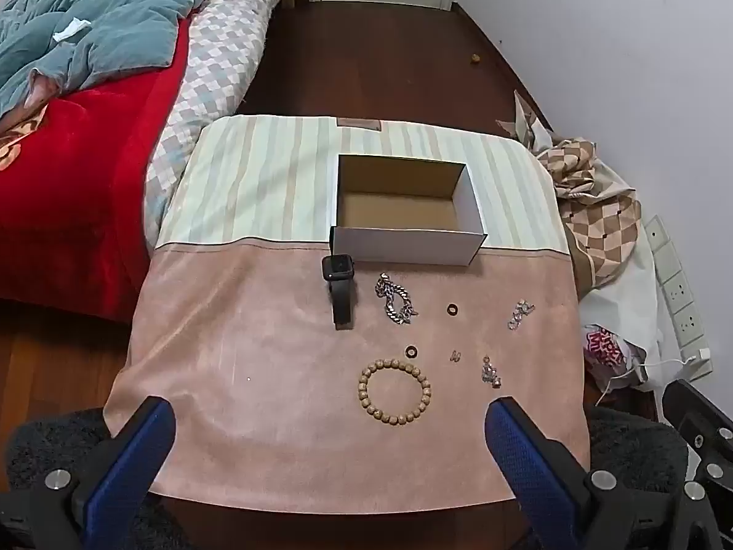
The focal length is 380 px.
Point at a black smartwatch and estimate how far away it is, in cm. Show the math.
Pixel: (336, 266)
Edges: (337, 254), (337, 326)
Span in pixels = 326 − 254 = 72 px
Physical span ≈ 8.0 cm
Depth = focal length × physical span ÷ span in pixels = 380 × 8.0 ÷ 72 = 42.2 cm
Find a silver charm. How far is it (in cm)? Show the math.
Pixel: (384, 289)
Edges: (381, 273), (407, 323)
Span in pixels = √((407 − 381)² + (323 − 273)²) = 56 px
Physical span ≈ 6.8 cm
Depth = focal length × physical span ÷ span in pixels = 380 × 6.8 ÷ 56 = 46.1 cm
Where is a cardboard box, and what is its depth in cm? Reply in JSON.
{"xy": [398, 208], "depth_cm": 50.8}
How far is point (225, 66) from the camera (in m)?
0.688
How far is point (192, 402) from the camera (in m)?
0.378
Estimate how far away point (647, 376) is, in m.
0.634
